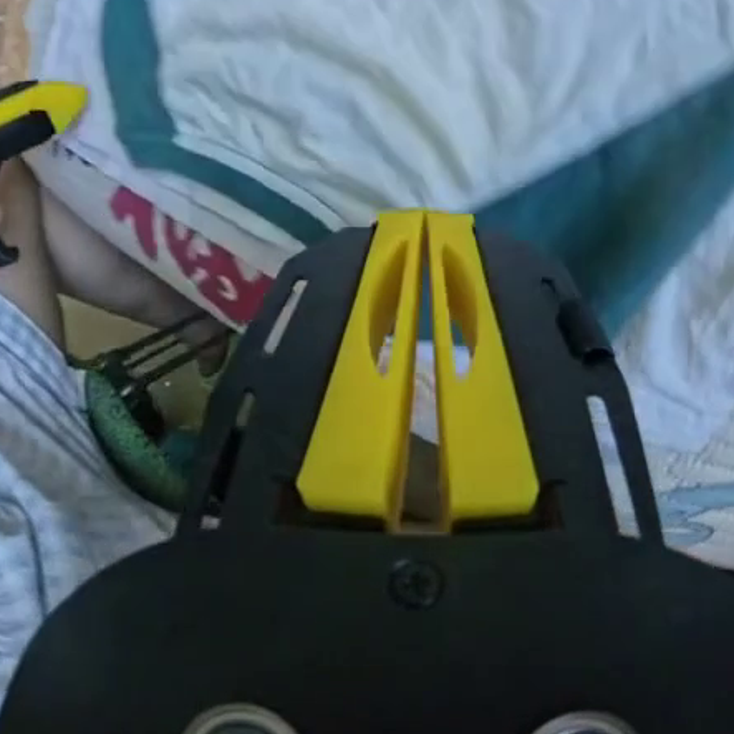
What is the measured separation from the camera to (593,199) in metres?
0.162

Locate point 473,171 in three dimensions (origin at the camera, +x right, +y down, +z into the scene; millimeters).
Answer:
(44, -81, 178)

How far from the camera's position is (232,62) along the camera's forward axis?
21.0 centimetres

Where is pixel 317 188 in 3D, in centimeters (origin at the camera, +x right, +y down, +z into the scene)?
(-2.6, -8.6, 21.5)

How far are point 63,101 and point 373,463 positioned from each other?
36.8cm

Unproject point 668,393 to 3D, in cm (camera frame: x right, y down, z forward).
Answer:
(13.2, 1.9, 18.2)

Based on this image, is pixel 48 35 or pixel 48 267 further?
pixel 48 267

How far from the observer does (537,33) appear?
0.141 metres

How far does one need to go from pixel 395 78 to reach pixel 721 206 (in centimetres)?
15.1

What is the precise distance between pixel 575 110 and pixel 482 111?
3.9 centimetres

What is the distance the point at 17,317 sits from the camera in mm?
393

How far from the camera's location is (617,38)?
0.127m

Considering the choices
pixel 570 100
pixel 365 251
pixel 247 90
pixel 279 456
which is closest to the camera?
pixel 279 456

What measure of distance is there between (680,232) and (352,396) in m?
0.152

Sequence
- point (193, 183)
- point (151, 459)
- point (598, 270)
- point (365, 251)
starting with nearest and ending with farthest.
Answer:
point (365, 251) → point (598, 270) → point (193, 183) → point (151, 459)

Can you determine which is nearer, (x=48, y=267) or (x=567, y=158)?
(x=567, y=158)

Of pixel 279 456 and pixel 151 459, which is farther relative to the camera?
pixel 151 459

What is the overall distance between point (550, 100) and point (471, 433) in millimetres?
148

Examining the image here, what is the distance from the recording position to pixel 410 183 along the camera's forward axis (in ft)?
0.632

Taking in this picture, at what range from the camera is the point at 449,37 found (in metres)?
0.157

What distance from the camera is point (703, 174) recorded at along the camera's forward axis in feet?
0.443

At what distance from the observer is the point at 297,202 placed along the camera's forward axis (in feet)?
0.733

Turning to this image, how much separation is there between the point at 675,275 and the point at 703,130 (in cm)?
6.0
